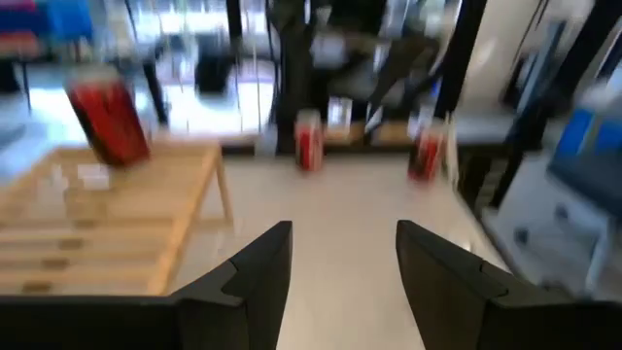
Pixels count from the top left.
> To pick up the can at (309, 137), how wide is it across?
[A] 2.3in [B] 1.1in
A
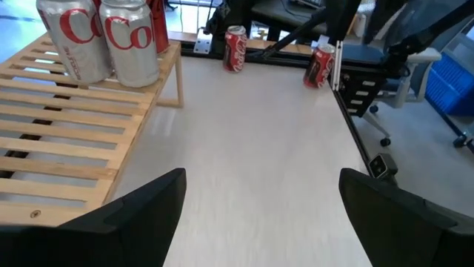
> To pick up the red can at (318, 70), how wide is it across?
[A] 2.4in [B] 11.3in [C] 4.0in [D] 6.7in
A
